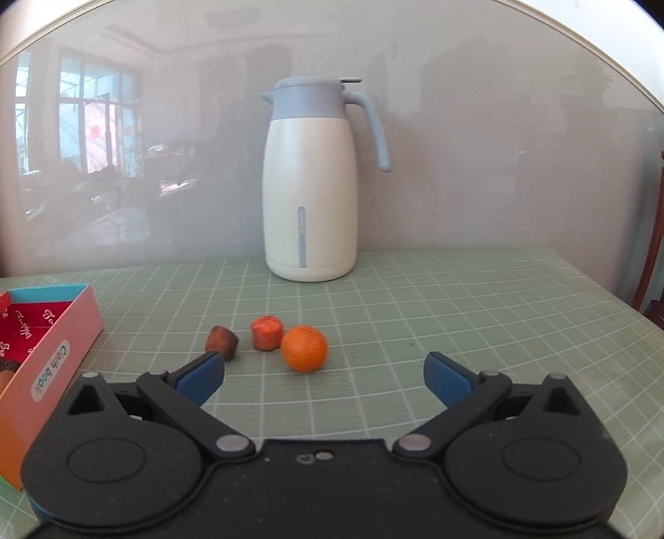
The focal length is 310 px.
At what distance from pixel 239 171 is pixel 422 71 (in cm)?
35.2

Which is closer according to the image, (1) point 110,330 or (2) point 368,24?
(1) point 110,330

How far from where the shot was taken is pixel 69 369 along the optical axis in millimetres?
213

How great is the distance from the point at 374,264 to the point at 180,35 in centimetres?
50.9

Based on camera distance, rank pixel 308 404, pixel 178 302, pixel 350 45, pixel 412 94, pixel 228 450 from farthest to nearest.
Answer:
pixel 412 94 > pixel 350 45 > pixel 178 302 > pixel 308 404 > pixel 228 450

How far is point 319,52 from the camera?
1.285 ft

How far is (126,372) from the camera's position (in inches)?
9.42

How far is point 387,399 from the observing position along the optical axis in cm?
22.6

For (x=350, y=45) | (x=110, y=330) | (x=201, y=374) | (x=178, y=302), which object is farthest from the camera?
(x=350, y=45)

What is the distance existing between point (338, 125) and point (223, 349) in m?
0.285

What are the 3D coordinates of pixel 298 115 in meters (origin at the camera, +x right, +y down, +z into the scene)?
(-0.033, -0.199, 0.330)

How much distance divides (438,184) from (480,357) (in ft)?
1.124

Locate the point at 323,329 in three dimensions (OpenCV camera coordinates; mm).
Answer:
(-2, 49, 314)

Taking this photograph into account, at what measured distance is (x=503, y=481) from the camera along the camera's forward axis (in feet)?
0.135

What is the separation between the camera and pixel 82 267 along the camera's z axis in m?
0.487

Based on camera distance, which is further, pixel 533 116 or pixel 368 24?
pixel 533 116

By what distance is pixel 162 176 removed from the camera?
0.447 meters

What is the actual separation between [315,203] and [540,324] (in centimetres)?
31.5

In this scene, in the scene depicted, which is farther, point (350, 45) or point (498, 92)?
point (498, 92)

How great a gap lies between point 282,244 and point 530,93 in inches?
22.62

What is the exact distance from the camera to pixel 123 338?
0.285m

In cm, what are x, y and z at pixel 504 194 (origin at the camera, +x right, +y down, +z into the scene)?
(34.8, -17.2, 51.7)

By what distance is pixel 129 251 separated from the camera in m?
0.491
